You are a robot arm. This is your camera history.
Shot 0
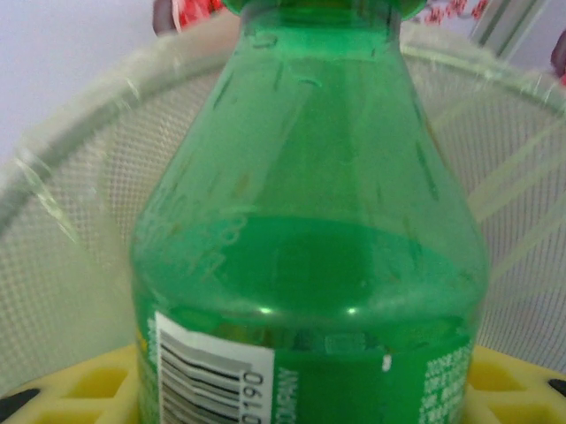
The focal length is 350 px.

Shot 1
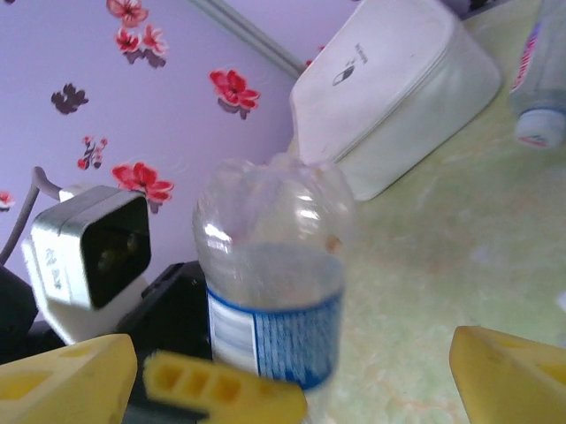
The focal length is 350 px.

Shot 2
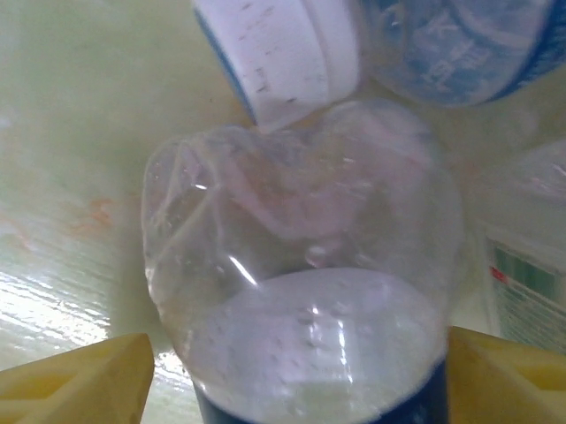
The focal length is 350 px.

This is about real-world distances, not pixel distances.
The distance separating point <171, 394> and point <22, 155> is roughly 0.084 m.
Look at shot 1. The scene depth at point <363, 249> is 0.417 m.
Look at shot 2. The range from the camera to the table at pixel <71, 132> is 0.094 m.
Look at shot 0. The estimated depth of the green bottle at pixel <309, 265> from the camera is 0.056 m.
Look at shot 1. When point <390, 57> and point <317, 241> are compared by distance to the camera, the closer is point <317, 241>.
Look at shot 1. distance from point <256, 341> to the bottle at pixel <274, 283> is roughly 0.024 m
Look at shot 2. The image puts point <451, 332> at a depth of 0.084 m.
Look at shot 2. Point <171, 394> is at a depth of 0.110 m.
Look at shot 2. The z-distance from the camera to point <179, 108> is 0.097 m.
